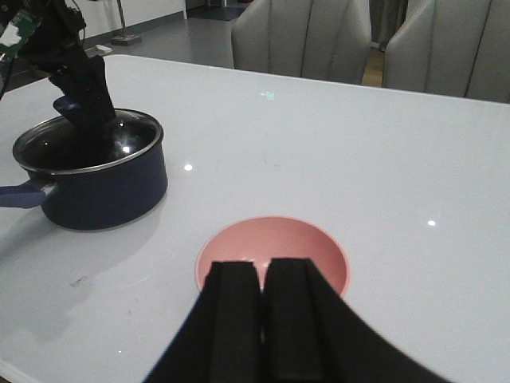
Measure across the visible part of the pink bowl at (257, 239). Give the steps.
Physical span ≈ 13.2 cm
Opposite edges: (201, 250), (346, 258)
Span in pixels = √((346 − 201)² + (258 − 250)²) = 145 px
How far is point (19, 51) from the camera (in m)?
0.380
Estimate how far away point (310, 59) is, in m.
1.397
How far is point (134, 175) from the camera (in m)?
0.456
